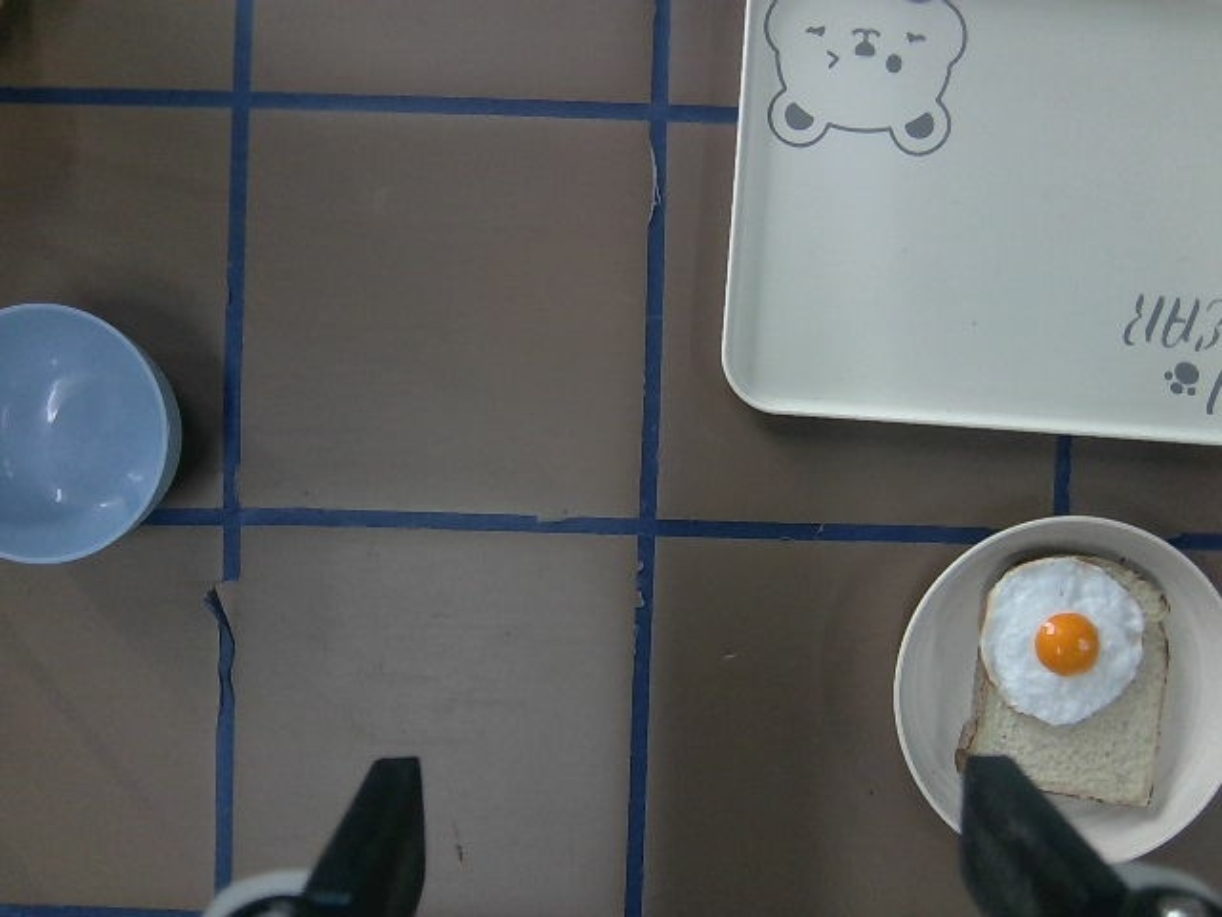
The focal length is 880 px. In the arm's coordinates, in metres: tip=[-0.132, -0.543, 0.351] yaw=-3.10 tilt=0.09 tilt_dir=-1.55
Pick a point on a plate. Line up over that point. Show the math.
Plate: at (936, 663)
Where the gripper would land: (637, 551)
Error right in the image ≈ 0.170 m
Error up in the image ≈ -0.066 m
Image right, in the arm's axes = (cos(yaw), sin(yaw)) = (cos(-3.10), sin(-3.10)) = (-0.999, -0.042)
Image up, in the arm's axes = (-sin(yaw), cos(yaw)) = (0.042, -0.999)
Move = error right × image right + error up × image up = 0.170 × (-0.999, -0.042) + (-0.066) × (0.042, -0.999) = (-0.173, 0.059) m
New position = tip + move = (-0.132, -0.543) + (-0.173, 0.059) = (-0.305, -0.484) m
Distance to move = √((-0.173)² + 0.059²) = 0.183 m
Lined up before moving (within 0.02 m)? 0.183 ≥ 0.02, so no
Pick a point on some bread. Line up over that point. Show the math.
Bread: at (1100, 755)
Where the gripper would land: (637, 551)
Error right in the image ≈ 0.260 m
Error up in the image ≈ -0.116 m
Image right, in the arm's axes = (cos(yaw), sin(yaw)) = (cos(-3.10), sin(-3.10)) = (-0.999, -0.042)
Image up, in the arm's axes = (-sin(yaw), cos(yaw)) = (0.042, -0.999)
Move = error right × image right + error up × image up = 0.260 × (-0.999, -0.042) + (-0.116) × (0.042, -0.999) = (-0.265, 0.105) m
New position = tip + move = (-0.132, -0.543) + (-0.265, 0.105) = (-0.397, -0.438) m
Distance to move = √((-0.265)² + 0.105²) = 0.285 m
Lined up before moving (within 0.02 m)? 0.285 ≥ 0.02, so no
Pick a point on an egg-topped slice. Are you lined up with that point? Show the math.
Egg-topped slice: at (1062, 625)
Where the gripper would land: (637, 551)
Error right in the image ≈ 0.232 m
Error up in the image ≈ -0.040 m
Image right, in the arm's axes = (cos(yaw), sin(yaw)) = (cos(-3.10), sin(-3.10)) = (-0.999, -0.042)
Image up, in the arm's axes = (-sin(yaw), cos(yaw)) = (0.042, -0.999)
Move = error right × image right + error up × image up = 0.232 × (-0.999, -0.042) + (-0.040) × (0.042, -0.999) = (-0.233, 0.030) m
New position = tip + move = (-0.132, -0.543) + (-0.233, 0.030) = (-0.365, -0.513) m
Distance to move = √((-0.233)² + 0.030²) = 0.235 m
Lined up (within 0.02 m)? 0.235 ≥ 0.02, so no
